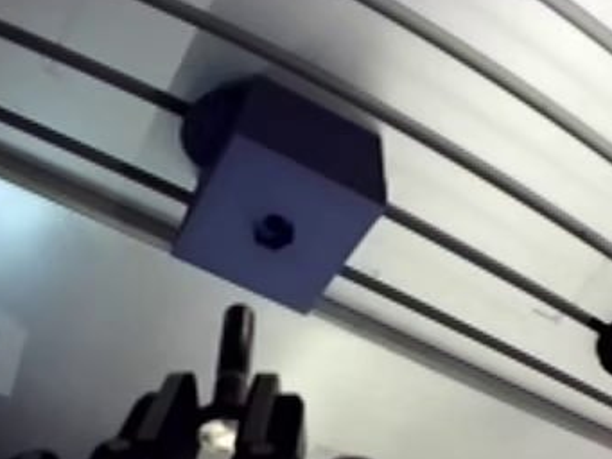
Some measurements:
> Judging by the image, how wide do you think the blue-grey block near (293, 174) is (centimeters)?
7.5 cm
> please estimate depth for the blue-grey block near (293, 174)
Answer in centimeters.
29.2 cm
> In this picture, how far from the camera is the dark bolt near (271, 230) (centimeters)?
31.9 cm
